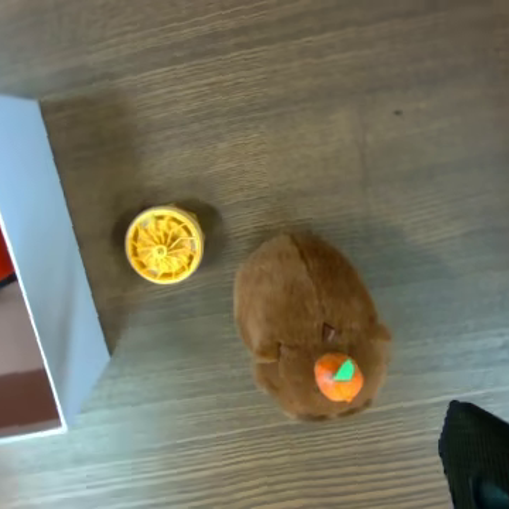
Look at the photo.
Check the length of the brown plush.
109 millimeters.
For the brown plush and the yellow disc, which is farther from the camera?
The yellow disc.
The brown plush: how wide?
72 millimeters.
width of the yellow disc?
51 millimeters.
